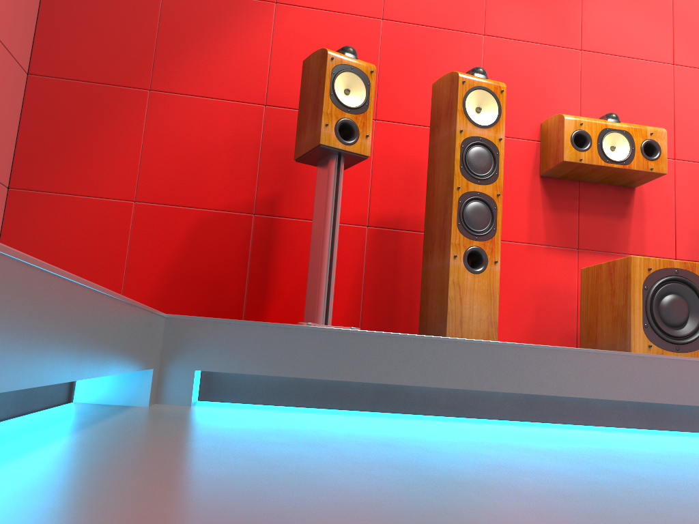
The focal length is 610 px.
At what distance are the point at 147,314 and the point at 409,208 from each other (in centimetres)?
153

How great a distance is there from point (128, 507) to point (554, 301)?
8.04ft

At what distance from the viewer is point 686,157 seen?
2.98 meters

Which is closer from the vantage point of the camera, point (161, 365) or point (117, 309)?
point (117, 309)

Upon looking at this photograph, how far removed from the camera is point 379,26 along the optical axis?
2.84 metres

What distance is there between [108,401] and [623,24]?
2.93m

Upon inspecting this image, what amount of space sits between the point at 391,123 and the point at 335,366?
1385mm

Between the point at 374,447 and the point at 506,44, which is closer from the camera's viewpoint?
the point at 374,447

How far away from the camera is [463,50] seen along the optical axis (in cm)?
289

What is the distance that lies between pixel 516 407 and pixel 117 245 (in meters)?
1.69

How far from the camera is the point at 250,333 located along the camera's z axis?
1.77 m

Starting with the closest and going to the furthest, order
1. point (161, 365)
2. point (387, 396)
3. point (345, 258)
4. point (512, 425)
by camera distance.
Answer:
point (161, 365) < point (512, 425) < point (387, 396) < point (345, 258)

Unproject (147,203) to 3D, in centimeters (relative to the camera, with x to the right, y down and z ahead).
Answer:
(-85, -25, 256)

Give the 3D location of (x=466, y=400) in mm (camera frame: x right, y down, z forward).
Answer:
(394, 465, 2038)

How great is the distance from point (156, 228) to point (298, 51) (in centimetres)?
103

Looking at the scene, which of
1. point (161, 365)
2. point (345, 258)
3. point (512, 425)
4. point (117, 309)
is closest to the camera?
point (117, 309)

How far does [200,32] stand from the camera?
2701 millimetres

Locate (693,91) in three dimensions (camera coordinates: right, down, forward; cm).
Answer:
(173, -86, 305)

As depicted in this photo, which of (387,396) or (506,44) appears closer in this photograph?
(387,396)

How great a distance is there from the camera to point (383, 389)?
2.00 meters

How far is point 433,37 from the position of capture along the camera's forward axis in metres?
2.87

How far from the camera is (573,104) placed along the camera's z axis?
2.93 meters

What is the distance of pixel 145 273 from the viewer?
251 cm
